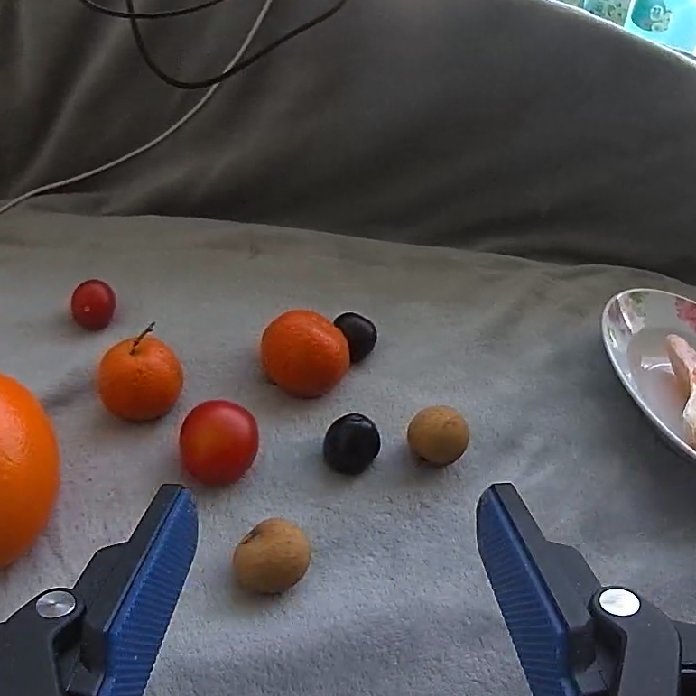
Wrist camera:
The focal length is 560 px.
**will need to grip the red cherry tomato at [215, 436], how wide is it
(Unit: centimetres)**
3.1

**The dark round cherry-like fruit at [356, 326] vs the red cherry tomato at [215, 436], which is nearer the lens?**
red cherry tomato

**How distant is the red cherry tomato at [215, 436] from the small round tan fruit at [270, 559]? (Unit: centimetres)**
5.4

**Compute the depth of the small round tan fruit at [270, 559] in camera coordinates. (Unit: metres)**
0.174

